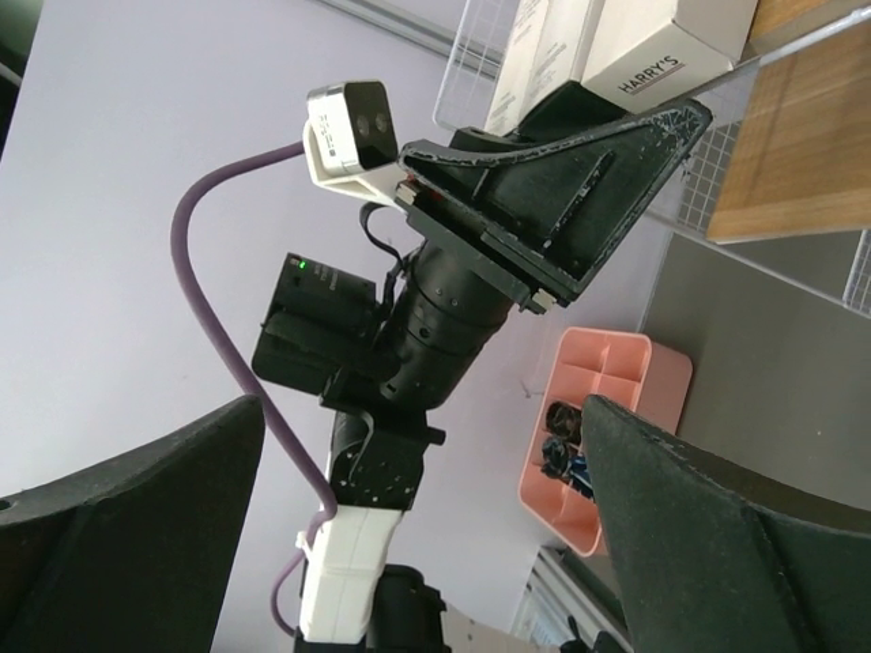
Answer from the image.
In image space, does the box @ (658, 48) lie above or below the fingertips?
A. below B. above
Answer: B
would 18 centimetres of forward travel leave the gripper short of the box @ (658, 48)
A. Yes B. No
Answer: B
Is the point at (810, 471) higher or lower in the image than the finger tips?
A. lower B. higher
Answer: A
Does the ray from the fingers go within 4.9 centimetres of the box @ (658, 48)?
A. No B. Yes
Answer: A
